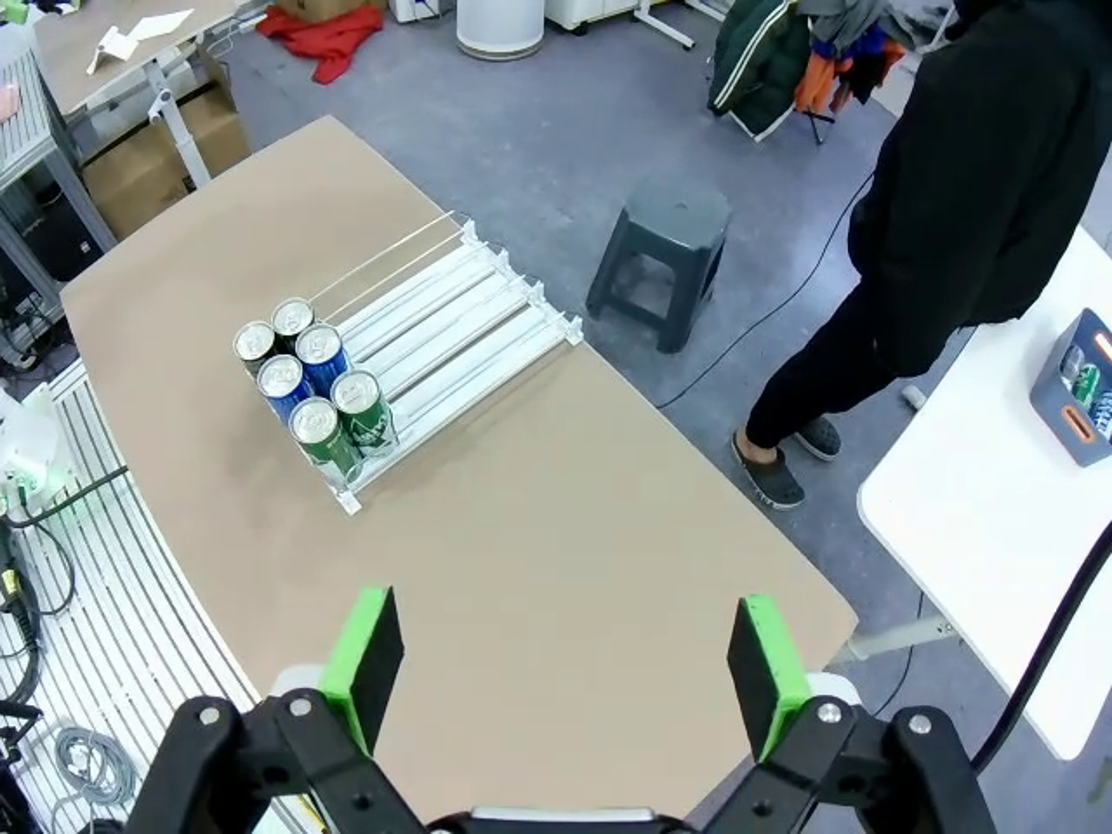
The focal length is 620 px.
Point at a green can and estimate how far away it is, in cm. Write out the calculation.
Pixel: (357, 395)
Edges: (343, 425), (387, 403)
Size in pixels = √((387 - 343)² + (425 - 403)²) = 49 px
Physical size ≈ 5.2 cm
Depth = focal length × physical size / size in pixels = 620 × 5.2 / 49 = 65.8 cm
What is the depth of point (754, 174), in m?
2.246
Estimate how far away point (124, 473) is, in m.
0.818
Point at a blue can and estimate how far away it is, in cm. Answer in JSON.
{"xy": [284, 383], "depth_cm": 61.8}
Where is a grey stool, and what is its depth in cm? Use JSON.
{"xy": [673, 221], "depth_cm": 154.7}
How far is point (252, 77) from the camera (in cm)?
235.5
